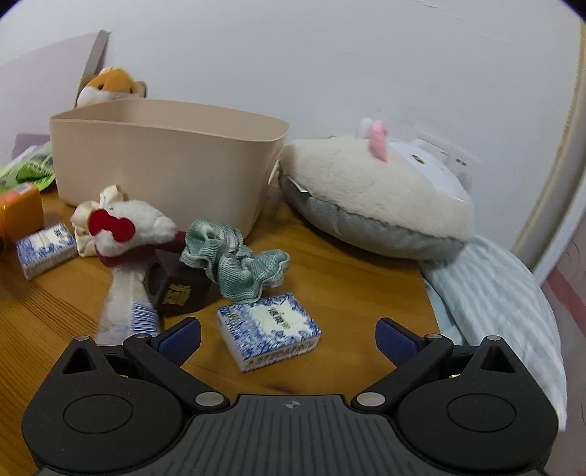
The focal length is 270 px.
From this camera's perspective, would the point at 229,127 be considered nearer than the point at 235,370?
No

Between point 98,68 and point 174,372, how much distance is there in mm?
803

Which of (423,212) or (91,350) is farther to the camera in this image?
(423,212)

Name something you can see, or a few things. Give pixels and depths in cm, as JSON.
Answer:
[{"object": "dark brown box", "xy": [180, 289], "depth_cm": 18.1}, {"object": "striped cushion", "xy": [494, 300], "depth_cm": 31.8}, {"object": "green scrunchie", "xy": [234, 260], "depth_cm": 19.2}, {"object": "large white cat plush", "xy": [373, 190], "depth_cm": 26.5}]

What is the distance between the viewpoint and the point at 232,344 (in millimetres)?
176

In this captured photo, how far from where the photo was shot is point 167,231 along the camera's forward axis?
201 millimetres

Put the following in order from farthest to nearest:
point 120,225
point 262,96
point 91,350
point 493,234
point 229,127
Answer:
point 493,234, point 262,96, point 229,127, point 120,225, point 91,350

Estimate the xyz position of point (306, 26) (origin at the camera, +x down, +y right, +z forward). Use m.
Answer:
(-0.451, 0.026, 0.395)

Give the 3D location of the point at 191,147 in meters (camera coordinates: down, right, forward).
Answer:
(-0.091, -0.085, 0.203)

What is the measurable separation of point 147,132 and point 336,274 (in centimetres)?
23.8

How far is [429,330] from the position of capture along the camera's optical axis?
0.258 meters

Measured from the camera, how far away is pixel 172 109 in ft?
1.182

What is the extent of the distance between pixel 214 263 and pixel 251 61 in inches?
18.88

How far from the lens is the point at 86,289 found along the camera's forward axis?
18.3cm

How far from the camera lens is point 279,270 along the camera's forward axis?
187 mm

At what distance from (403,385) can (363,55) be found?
1.850 ft

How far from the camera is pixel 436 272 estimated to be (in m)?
0.366

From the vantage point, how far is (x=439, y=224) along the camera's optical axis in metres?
0.274
